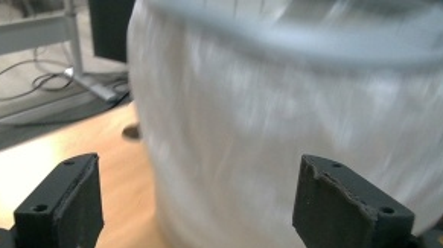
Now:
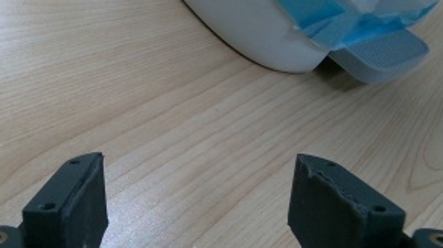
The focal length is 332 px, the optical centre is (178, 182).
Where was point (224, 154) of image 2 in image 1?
out of view
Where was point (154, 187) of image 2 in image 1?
out of view
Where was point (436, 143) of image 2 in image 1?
out of view
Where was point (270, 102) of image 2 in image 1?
out of view
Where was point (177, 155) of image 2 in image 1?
out of view
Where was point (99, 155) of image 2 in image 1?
on the gripper
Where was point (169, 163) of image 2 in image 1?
out of view
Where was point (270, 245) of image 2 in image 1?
out of view
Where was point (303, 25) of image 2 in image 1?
out of view
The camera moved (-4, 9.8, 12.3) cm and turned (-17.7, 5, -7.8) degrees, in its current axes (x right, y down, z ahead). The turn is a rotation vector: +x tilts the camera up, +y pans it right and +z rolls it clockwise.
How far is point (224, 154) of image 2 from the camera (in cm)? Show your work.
Same point in image 1: out of view, so can't triangulate
Depth by eye ≈ 17.7 cm
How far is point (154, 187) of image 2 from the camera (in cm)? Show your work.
Same point in image 1: out of view, so can't triangulate
Depth by eye ≈ 15.7 cm
